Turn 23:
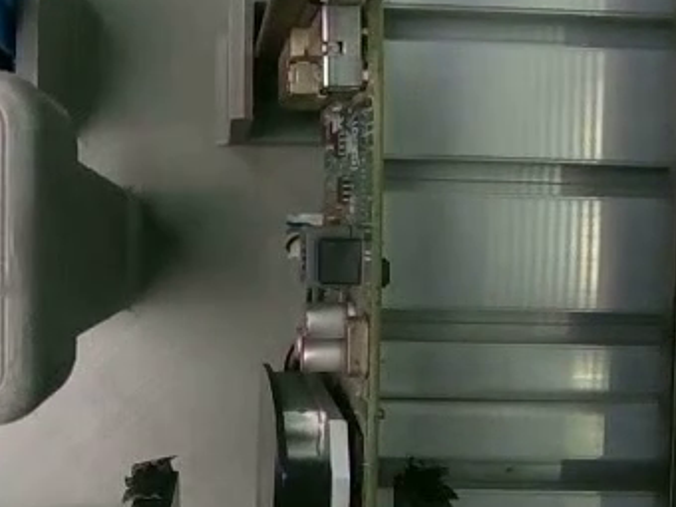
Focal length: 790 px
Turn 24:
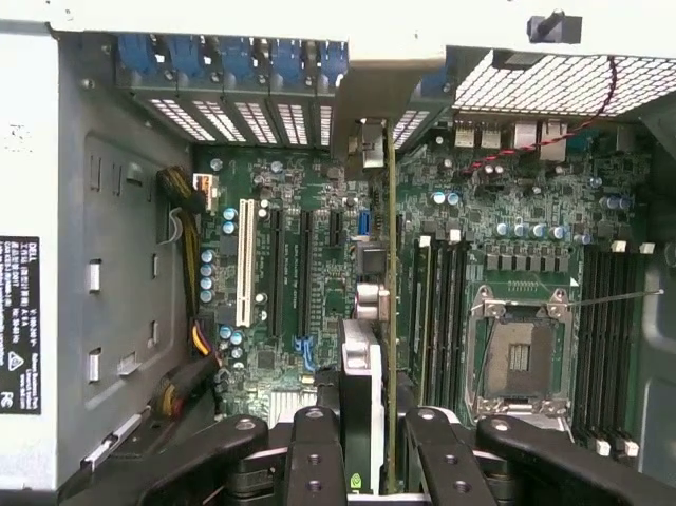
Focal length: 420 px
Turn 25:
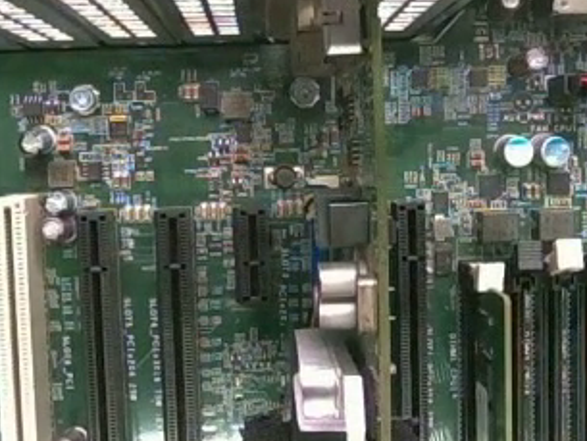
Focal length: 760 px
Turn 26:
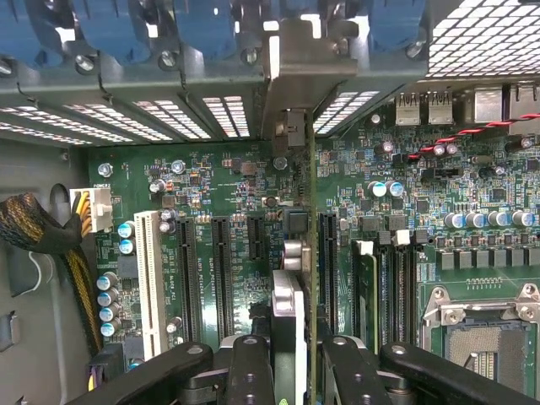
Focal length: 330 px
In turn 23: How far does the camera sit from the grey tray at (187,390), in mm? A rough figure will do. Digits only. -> 200
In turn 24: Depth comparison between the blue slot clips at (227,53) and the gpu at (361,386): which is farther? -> blue slot clips
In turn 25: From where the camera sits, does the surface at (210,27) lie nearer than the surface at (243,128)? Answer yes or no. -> Yes
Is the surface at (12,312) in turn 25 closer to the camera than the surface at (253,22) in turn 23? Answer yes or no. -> No
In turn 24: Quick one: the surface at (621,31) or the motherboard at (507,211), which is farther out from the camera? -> motherboard at (507,211)
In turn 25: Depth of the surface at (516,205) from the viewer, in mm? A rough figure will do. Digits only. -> 206
